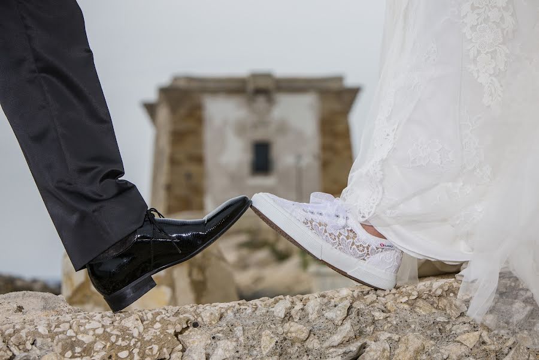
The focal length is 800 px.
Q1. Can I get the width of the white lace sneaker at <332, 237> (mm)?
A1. 98 millimeters

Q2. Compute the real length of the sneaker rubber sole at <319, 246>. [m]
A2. 0.273 meters

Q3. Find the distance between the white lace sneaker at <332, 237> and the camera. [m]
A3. 1.326 meters

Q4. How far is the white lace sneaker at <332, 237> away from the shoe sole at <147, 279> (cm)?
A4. 30.9 centimeters

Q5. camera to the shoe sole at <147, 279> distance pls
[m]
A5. 1.279 meters

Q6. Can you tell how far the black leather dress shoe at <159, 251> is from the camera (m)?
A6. 1.275 meters

